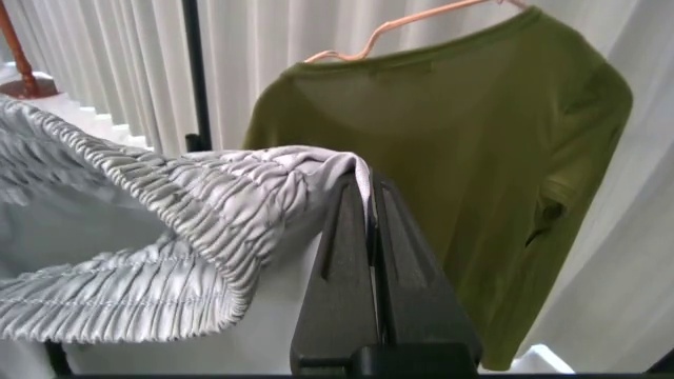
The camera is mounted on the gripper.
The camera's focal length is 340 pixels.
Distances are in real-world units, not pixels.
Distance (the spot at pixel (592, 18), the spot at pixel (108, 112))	234 centimetres
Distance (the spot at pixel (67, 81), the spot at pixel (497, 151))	269 centimetres
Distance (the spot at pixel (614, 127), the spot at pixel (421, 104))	23 centimetres
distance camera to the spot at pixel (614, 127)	38 centimetres
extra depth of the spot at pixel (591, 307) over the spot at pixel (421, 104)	61 centimetres
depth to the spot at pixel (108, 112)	204 centimetres
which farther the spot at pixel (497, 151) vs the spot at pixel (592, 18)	The spot at pixel (592, 18)
